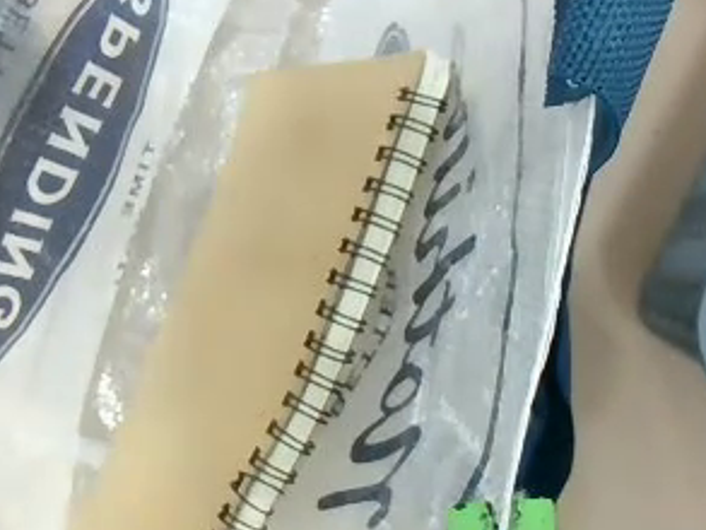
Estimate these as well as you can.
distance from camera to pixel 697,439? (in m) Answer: Somewhere near 0.346 meters.
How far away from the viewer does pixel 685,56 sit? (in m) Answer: 0.352 meters from the camera.
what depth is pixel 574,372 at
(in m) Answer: Maybe 0.344 meters.
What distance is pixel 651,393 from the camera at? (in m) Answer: Close to 0.345 meters.
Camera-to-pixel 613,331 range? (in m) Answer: Roughly 0.345 meters.
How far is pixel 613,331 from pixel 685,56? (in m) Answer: roughly 0.125 meters
